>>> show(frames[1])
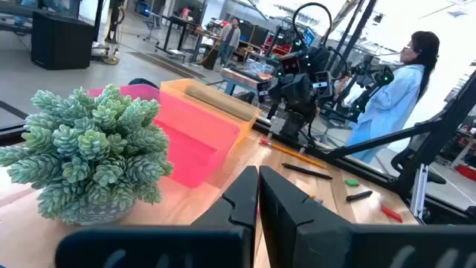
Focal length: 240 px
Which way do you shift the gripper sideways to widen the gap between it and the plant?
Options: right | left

right

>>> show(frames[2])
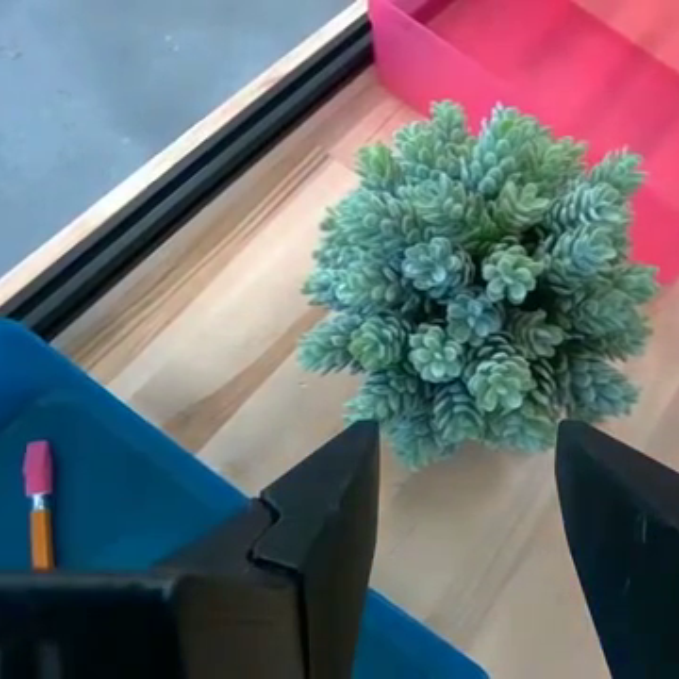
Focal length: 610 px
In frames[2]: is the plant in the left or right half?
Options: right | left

right

